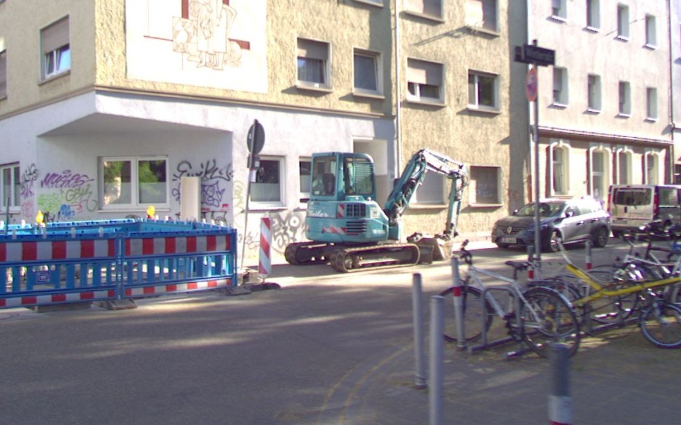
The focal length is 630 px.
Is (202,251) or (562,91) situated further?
(562,91)

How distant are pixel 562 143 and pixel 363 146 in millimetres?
10631

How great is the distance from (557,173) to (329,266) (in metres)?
14.0

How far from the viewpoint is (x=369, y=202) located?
14.6 m

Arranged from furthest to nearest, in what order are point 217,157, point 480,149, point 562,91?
1. point 562,91
2. point 480,149
3. point 217,157

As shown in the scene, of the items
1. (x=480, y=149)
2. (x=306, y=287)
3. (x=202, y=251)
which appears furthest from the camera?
(x=480, y=149)

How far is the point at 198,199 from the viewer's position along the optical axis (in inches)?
605

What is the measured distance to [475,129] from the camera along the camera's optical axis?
71.9ft

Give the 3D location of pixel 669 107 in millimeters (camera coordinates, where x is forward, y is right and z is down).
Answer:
(31879, 15740, -4964)

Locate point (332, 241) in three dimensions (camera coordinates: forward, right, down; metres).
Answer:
(13.84, -0.20, 0.60)

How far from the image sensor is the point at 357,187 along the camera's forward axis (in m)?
14.6

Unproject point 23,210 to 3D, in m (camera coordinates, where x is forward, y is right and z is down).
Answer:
(16.20, -8.40, -0.03)

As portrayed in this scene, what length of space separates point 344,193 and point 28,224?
8.46 meters

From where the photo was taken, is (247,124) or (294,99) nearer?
(247,124)

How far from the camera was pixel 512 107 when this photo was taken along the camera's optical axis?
920 inches

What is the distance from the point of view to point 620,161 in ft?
93.3

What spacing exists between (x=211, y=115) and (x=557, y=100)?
54.1 feet

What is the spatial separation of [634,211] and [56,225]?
19249 mm

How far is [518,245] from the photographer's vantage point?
18531 mm

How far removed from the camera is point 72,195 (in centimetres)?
1553

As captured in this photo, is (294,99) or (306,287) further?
(294,99)

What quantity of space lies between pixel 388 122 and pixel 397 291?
7516 mm

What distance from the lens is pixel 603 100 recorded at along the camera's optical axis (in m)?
27.5
